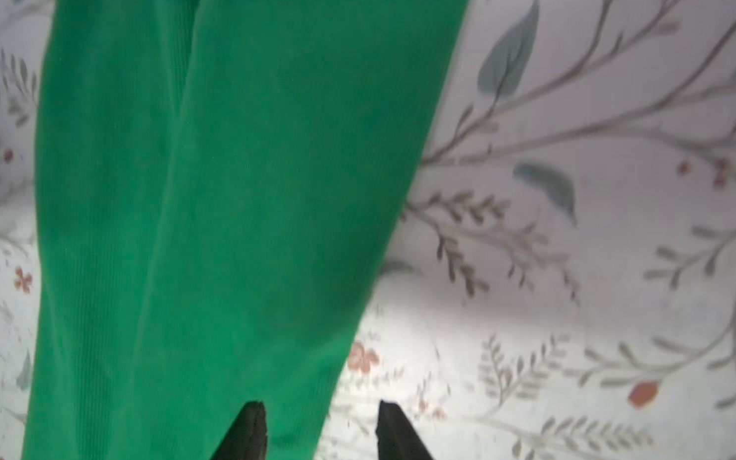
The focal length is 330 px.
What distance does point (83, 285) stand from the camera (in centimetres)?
15.4

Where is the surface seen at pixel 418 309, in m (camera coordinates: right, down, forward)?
(0.020, 0.031, 0.142)

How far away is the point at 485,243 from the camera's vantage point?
0.136m

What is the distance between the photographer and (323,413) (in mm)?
150

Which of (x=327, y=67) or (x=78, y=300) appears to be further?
(x=78, y=300)

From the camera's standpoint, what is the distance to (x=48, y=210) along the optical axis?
0.151m

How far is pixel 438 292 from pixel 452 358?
2.6 centimetres

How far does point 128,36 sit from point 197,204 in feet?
0.258

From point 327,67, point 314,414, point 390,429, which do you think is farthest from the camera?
point 314,414

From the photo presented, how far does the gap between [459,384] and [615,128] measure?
10.4 centimetres

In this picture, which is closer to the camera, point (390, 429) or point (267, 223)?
point (390, 429)

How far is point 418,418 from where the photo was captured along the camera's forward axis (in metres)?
0.147

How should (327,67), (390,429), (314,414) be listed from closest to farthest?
1. (390,429)
2. (327,67)
3. (314,414)

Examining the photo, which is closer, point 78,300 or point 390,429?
point 390,429

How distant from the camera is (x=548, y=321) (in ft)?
0.449

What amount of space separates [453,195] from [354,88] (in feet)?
0.179

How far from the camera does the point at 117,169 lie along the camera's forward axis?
0.144 meters

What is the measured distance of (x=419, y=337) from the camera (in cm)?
14.3

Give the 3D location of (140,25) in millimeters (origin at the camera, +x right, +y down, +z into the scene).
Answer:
(-101, -85, 135)

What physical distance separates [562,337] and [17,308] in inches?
10.89

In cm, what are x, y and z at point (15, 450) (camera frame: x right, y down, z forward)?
(-21.8, 12.8, 17.7)

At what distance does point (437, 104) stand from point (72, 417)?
0.784 feet

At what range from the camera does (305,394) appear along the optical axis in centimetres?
14.8
